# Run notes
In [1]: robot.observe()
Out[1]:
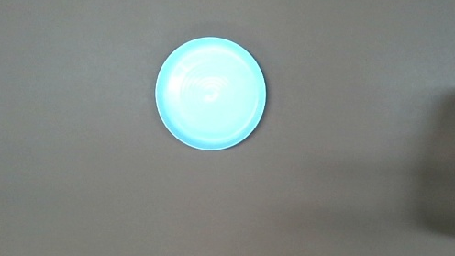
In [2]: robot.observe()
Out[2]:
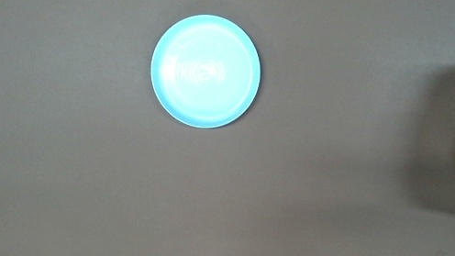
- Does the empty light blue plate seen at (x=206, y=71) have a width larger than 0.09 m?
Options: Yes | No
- Yes
